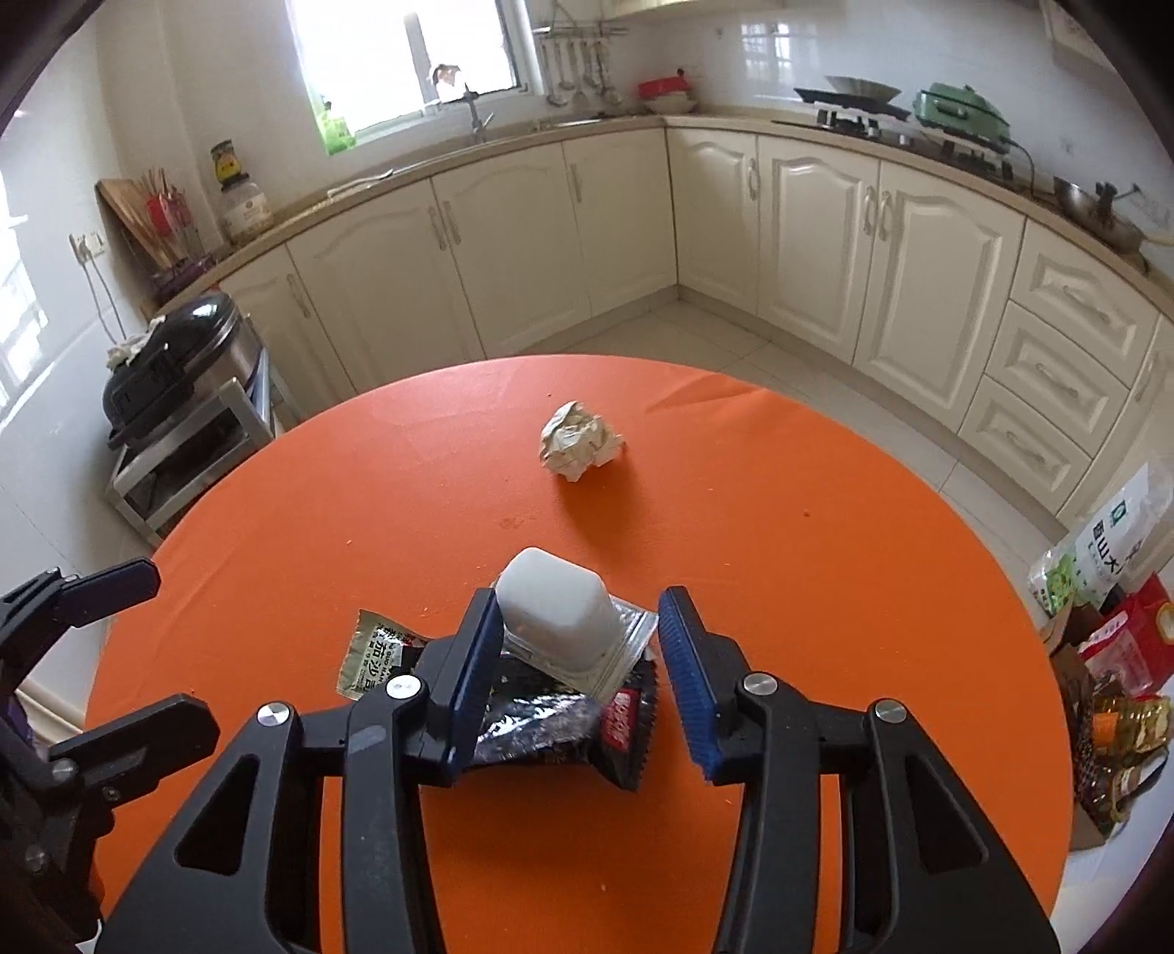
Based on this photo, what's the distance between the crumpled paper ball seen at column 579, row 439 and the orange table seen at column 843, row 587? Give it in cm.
12.6
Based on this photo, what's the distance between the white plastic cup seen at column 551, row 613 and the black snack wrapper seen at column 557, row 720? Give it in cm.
3.1
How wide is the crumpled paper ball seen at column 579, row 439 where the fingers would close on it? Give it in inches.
1.2
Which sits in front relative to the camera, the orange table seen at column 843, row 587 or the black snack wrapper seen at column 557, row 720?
black snack wrapper
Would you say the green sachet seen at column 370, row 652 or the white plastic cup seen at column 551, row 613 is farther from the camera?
green sachet
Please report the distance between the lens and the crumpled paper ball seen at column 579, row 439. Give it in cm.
19.4
